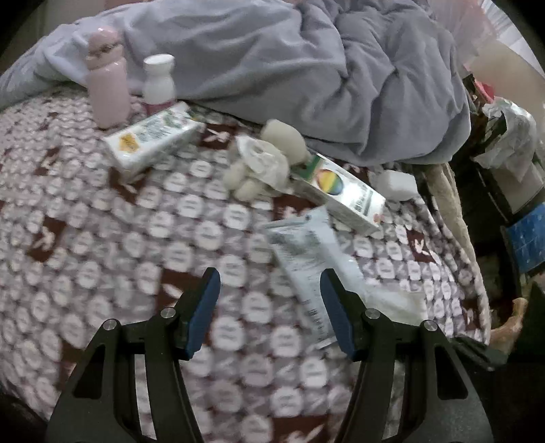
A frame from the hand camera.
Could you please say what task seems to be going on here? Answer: A gripper seems to be about to pick up items scattered on a bed.
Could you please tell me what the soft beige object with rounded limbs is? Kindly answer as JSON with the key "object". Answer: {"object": "stuffed toy"}
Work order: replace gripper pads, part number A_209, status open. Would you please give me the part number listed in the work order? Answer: The part number listed is A_209.
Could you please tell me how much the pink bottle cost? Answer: Can't tell from the photo.
depth check: the flat white plastic wrapper at column 306, row 252 vs the rainbow disc at column 329, row 181, which is farther Answer: The rainbow disc
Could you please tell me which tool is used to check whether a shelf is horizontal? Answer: A spirit level.
